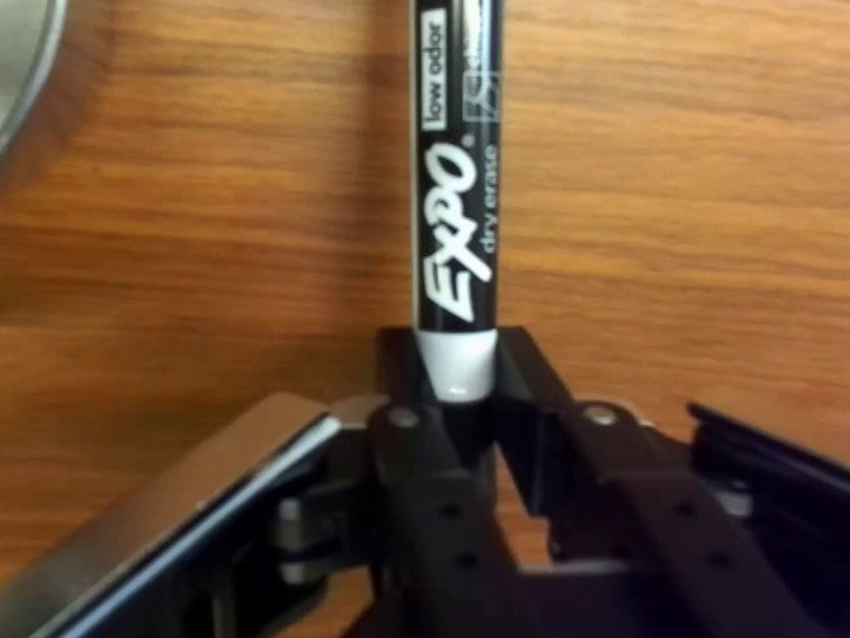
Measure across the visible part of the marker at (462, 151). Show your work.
Real span ≈ 1.6 cm
Edges: (412, 150), (499, 153)
Apparent span = √((499 - 412)² + (153 - 150)²) = 87 px
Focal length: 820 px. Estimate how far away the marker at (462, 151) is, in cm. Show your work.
Depth = focal length · real span / apparent span = 820 · 1.6 / 87 = 15.1 cm
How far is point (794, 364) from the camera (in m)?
0.20
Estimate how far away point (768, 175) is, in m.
0.19
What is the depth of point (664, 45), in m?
0.19
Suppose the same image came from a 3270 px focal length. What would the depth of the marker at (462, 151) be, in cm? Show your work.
Depth = focal length · real span / apparent span = 3270 · 1.6 / 87 = 60.1 cm
